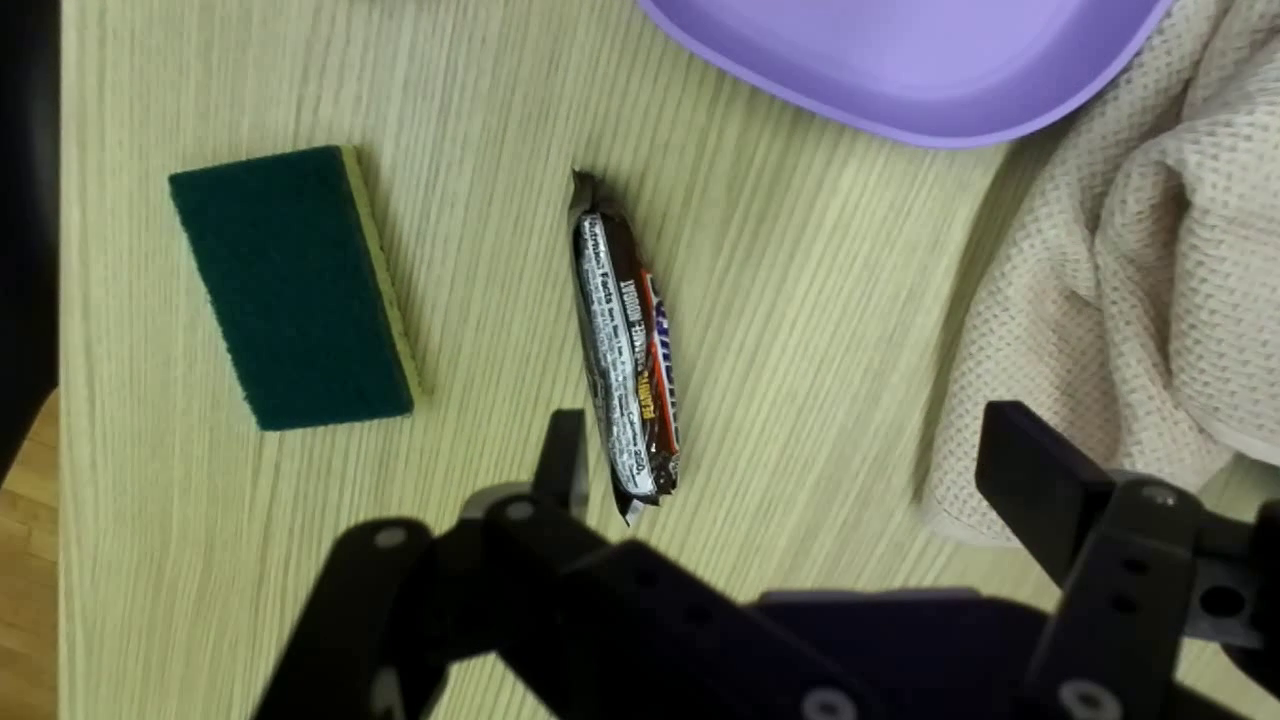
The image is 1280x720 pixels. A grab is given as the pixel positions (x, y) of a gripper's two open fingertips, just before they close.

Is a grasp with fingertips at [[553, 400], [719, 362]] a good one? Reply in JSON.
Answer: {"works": true}

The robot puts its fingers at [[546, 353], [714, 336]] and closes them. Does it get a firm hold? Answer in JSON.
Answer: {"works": true}

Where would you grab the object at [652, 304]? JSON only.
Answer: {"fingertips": [[563, 350], [696, 338]]}

